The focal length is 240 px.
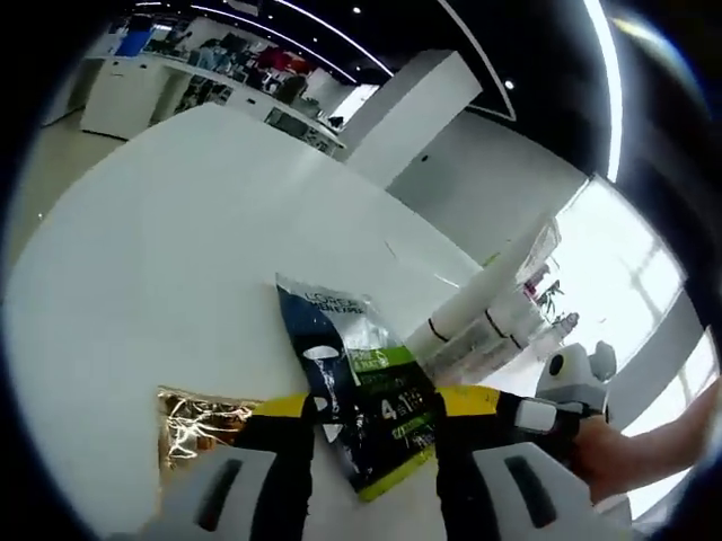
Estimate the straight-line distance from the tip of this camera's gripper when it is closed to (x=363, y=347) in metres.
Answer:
0.049

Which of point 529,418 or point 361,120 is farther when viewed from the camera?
point 361,120

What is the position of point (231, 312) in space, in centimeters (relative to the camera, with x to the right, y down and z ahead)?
(-8.3, 1.6, 12.3)

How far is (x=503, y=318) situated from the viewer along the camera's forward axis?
0.175 meters

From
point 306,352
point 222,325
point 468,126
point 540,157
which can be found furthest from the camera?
point 468,126

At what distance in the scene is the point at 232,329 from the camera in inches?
4.57

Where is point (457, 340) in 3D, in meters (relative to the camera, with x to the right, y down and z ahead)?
(0.073, 0.047, 0.191)

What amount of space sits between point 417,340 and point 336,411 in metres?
0.119

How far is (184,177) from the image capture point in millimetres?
164

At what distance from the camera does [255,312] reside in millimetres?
136

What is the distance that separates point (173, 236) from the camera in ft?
0.394

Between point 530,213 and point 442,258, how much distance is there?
226.4cm

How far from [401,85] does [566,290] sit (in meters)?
2.863

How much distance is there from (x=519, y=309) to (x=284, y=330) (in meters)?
0.188

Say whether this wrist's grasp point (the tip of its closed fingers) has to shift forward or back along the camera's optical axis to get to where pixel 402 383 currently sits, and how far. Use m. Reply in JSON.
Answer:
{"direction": "forward", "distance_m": 0.047}

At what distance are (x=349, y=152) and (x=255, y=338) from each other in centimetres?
262.8

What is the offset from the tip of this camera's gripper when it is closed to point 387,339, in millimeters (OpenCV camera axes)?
(16, -4, 75)

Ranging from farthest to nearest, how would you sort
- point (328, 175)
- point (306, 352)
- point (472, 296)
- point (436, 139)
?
point (436, 139) → point (328, 175) → point (472, 296) → point (306, 352)

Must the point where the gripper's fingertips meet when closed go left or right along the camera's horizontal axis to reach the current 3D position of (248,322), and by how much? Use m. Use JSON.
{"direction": "left", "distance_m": 0.070}

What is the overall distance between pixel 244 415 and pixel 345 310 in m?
0.118

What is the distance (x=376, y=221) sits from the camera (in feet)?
1.585

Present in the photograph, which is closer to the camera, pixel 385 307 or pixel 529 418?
pixel 529 418

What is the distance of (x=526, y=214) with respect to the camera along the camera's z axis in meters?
2.192

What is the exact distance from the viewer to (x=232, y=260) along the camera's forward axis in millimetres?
150

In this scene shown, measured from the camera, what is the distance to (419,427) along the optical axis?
0.148 metres

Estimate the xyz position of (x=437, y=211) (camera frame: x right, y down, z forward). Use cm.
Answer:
(84.8, -96.6, 292.0)

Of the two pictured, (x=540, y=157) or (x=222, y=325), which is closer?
(x=222, y=325)
